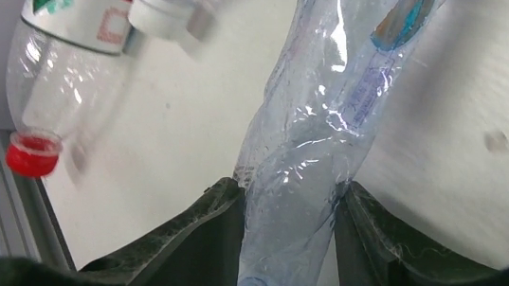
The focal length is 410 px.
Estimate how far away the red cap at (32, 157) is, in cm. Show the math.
True size ≈ 3.3 cm
Edges: (27, 176), (39, 131)
Size in the image = √((39 - 27)² + (176 - 131)²) = 47 px
Distance from the camera = focal length × true size / size in the image = 410 × 3.3 / 47 = 28.8 cm
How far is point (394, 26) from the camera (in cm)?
12.1
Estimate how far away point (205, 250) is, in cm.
8.8
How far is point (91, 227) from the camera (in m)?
0.292
